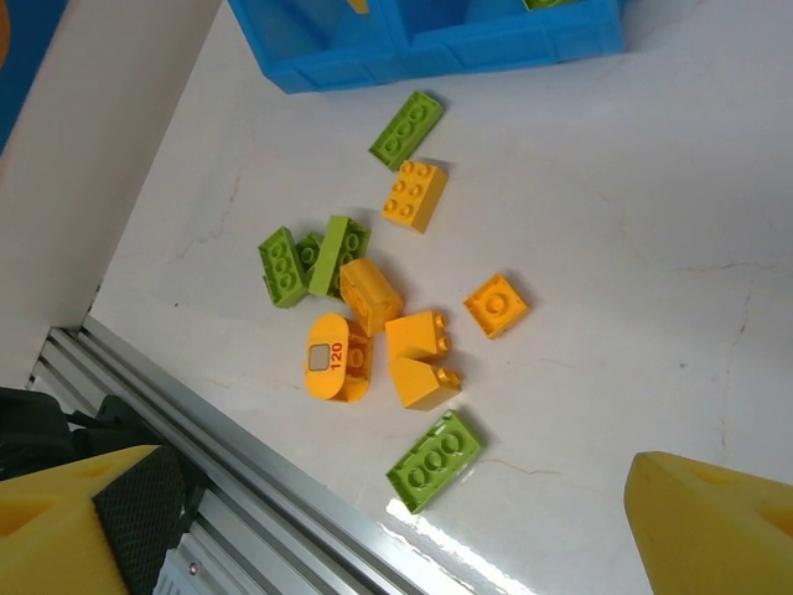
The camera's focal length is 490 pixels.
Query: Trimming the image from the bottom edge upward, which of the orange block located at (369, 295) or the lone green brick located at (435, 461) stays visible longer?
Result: the orange block
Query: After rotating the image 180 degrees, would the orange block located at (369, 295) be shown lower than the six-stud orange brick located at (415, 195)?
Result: no
